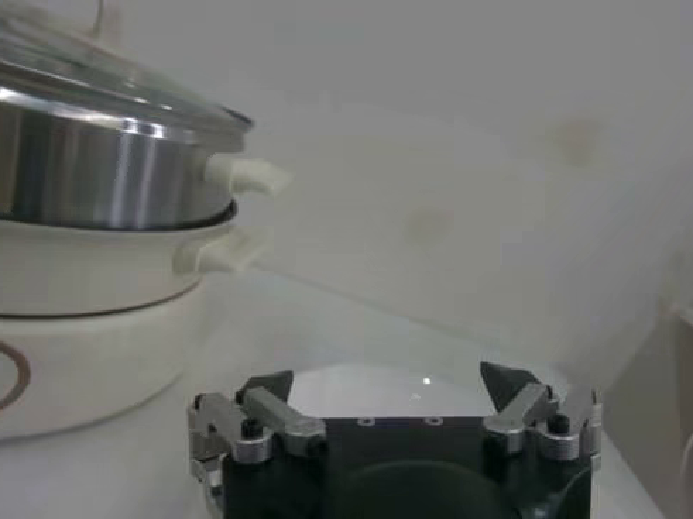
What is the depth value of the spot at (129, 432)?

0.329 m.

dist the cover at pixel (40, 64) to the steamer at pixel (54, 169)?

0.051 m.

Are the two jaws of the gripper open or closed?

They are open.

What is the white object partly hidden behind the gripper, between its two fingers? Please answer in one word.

Plate

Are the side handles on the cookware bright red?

No, they are white or cream.

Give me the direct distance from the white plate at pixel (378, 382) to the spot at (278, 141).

0.382 m.

